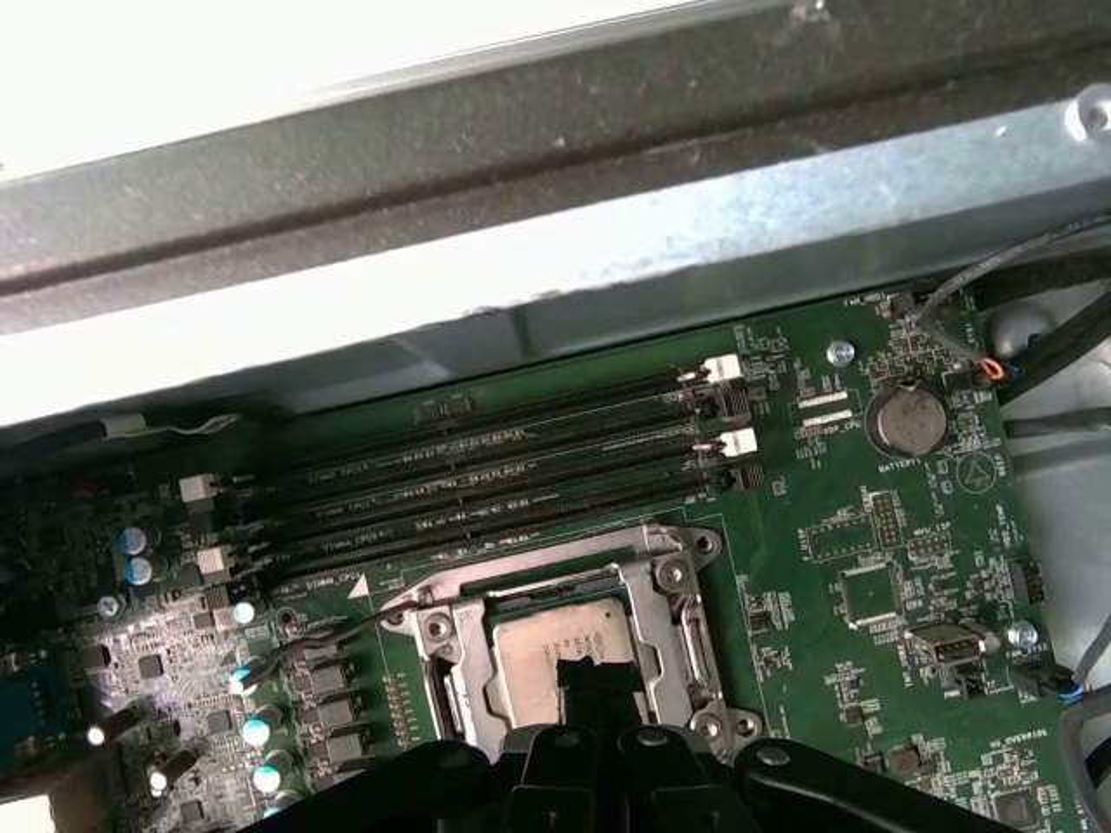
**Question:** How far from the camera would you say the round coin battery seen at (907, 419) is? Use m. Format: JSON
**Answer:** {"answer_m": 0.198}

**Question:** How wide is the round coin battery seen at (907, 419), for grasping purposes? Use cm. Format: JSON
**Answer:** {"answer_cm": 2.3}

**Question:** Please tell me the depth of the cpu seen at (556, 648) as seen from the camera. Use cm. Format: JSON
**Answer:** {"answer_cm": 19.5}

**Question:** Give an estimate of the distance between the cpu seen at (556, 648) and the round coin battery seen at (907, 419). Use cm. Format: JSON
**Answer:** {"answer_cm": 12.1}

